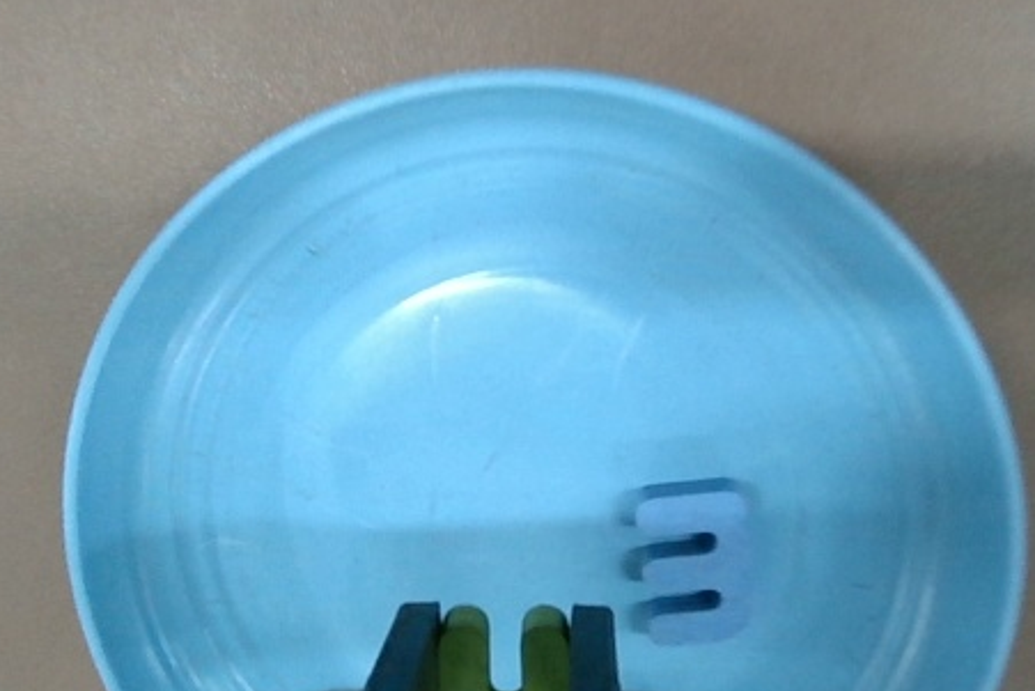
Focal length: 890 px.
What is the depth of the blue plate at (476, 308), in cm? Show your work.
Physical size ≈ 18.7 cm
Edge pixels: (81, 384), (1014, 457)
Apparent size = √((1014 - 81)² + (457 - 384)²) = 936 px
Distance = focal length × physical size / apparent size = 890 × 18.7 / 936 = 17.8 cm
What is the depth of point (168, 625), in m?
0.206
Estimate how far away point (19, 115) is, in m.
0.199
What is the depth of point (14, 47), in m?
0.196
